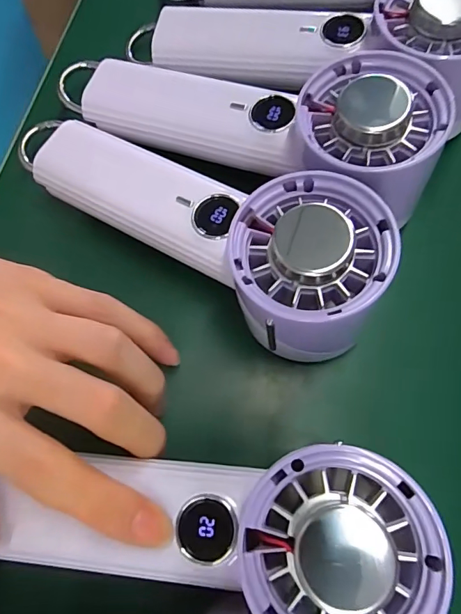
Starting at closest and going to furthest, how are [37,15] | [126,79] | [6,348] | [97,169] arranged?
[6,348]
[97,169]
[126,79]
[37,15]

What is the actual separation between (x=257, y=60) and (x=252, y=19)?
31mm

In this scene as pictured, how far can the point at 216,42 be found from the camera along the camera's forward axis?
0.24m

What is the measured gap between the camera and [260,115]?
0.21m

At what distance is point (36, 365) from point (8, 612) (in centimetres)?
9.7

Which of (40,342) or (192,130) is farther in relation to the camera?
(192,130)

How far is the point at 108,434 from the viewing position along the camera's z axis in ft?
0.54

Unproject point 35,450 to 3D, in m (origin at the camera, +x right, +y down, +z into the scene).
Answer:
(-0.065, 0.048, 0.148)

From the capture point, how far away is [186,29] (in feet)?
0.80

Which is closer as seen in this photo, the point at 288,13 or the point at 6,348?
the point at 6,348

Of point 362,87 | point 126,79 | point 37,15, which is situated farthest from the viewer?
point 37,15

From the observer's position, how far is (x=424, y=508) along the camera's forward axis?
0.446 feet

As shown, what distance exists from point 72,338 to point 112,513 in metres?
0.06

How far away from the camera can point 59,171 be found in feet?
0.70

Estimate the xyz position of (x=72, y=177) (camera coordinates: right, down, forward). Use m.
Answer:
(-0.075, -0.062, 0.212)

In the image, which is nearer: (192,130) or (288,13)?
(192,130)

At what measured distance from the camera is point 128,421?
16.5cm

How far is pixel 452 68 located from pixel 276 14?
10.1 cm

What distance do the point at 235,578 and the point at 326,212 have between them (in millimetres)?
135

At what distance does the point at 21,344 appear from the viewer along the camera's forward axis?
165mm

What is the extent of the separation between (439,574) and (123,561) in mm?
105

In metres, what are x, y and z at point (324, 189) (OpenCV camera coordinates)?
(0.038, -0.047, 0.178)

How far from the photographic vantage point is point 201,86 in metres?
0.23
